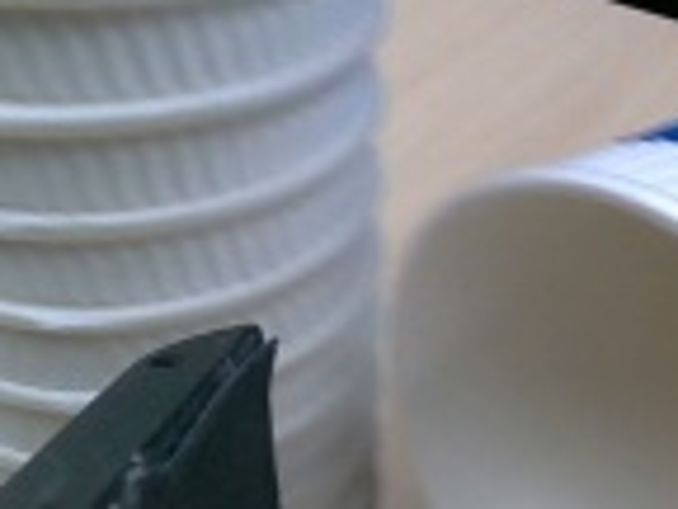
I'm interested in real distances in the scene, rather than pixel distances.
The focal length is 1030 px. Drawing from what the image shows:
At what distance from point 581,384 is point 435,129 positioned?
30.3 cm

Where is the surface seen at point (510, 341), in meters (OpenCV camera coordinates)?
(0.022, 0.011, 0.130)

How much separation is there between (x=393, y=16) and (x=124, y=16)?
41.2cm

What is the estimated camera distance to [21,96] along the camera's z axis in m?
0.129

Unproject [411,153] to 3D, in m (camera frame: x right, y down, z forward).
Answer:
(0.030, -0.039, 0.405)

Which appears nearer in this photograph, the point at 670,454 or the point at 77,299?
the point at 670,454

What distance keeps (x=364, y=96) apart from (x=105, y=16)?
4.4cm

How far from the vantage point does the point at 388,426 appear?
0.278 m

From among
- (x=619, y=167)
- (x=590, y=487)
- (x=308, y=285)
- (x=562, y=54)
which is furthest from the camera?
(x=562, y=54)

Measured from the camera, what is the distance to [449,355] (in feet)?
0.449

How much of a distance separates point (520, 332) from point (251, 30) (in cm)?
5.0

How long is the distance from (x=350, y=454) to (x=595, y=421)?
7.0 centimetres

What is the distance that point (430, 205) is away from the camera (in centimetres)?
37.4

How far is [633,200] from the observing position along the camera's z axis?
0.105 m

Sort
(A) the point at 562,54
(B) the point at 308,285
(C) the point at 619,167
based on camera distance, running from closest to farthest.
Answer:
1. (C) the point at 619,167
2. (B) the point at 308,285
3. (A) the point at 562,54

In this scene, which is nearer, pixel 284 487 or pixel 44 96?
pixel 44 96

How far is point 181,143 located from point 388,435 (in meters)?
0.159

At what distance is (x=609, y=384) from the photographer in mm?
124

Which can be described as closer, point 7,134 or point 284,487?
point 7,134

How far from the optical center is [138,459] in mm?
76

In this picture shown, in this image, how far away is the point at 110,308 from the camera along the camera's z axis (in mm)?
145

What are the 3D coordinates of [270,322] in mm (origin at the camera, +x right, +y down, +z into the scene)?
(-9, 10, 157)

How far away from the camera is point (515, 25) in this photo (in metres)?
0.517
